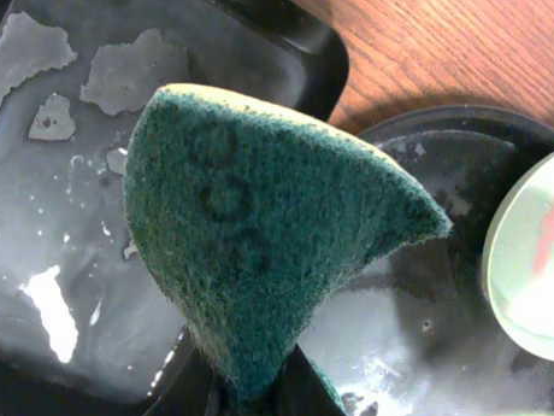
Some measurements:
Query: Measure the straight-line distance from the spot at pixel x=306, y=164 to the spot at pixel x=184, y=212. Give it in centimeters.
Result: about 2.3 cm
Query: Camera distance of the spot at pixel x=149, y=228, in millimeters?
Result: about 72 mm
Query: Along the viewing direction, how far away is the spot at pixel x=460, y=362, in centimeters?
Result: about 32.9 cm
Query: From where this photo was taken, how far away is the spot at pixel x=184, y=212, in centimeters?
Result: about 6.8 cm
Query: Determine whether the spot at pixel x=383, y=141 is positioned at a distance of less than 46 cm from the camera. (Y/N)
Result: Y
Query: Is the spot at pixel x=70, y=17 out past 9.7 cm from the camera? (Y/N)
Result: Y
